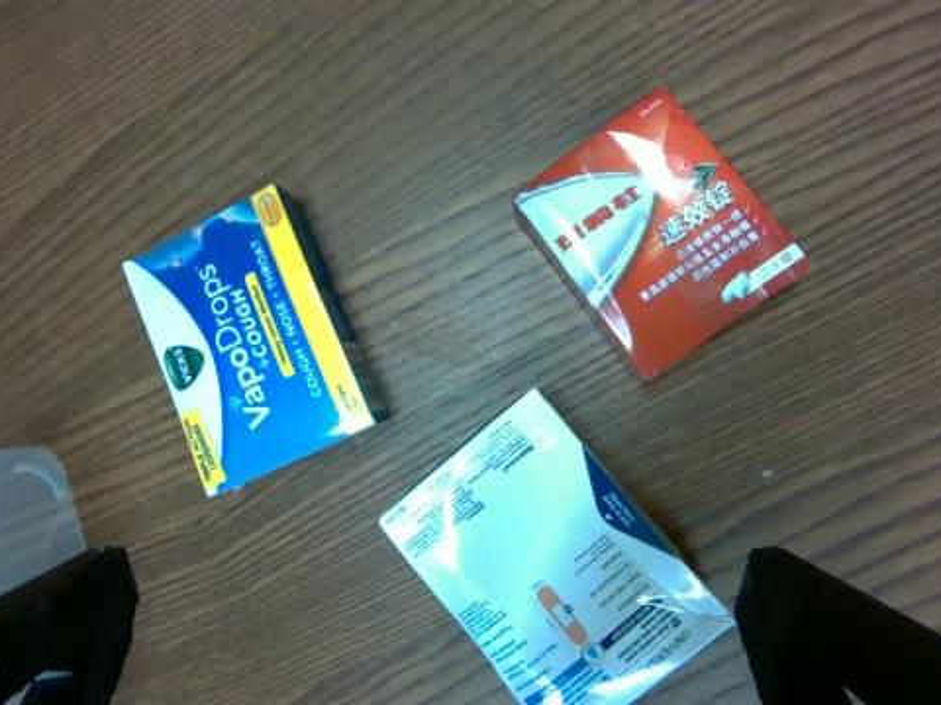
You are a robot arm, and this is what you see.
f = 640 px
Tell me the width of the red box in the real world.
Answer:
7.1 cm
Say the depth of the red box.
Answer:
23.4 cm
